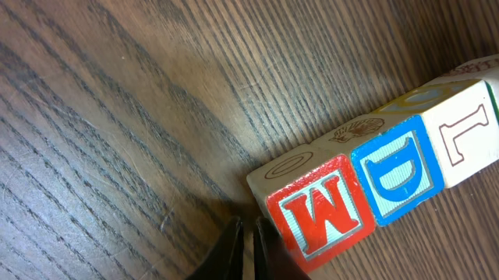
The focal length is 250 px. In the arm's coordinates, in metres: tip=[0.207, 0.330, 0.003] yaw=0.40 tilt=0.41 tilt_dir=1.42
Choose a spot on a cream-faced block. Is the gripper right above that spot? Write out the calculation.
Cream-faced block: at (453, 105)
Spot straight below the gripper: (240, 219)
Gap right in the picture: about 0.068 m
Gap up in the picture: about 0.047 m
Picture right, in the arm's axes = (cos(yaw), sin(yaw)) = (cos(0.40), sin(0.40)) = (0.921, 0.389)
Picture up, in the arm's axes = (-sin(yaw), cos(yaw)) = (-0.389, 0.921)
Move = gap right * picture right + gap up * picture up = 0.068 * (0.921, 0.389) + 0.047 * (-0.389, 0.921) = (0.044, 0.070) m
New position = tip + move = (0.207, 0.330) + (0.044, 0.070) = (0.251, 0.400) m
Distance to move = sqrt(0.044^2 + 0.070^2) = 0.083 m
Lined up (within 0.02 m)? 0.083 >= 0.02, so no
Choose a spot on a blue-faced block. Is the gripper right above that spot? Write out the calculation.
Blue-faced block: at (394, 159)
Spot straight below the gripper: (240, 219)
Gap right in the picture: about 0.046 m
Gap up in the picture: about 0.029 m
Picture right, in the arm's axes = (cos(yaw), sin(yaw)) = (cos(0.40), sin(0.40)) = (0.921, 0.389)
Picture up, in the arm's axes = (-sin(yaw), cos(yaw)) = (-0.389, 0.921)
Move = gap right * picture right + gap up * picture up = 0.046 * (0.921, 0.389) + 0.029 * (-0.389, 0.921) = (0.031, 0.045) m
New position = tip + move = (0.207, 0.330) + (0.031, 0.045) = (0.238, 0.375) m
Distance to move = sqrt(0.031^2 + 0.045^2) = 0.055 m
Lined up (within 0.02 m)? 0.055 >= 0.02, so no
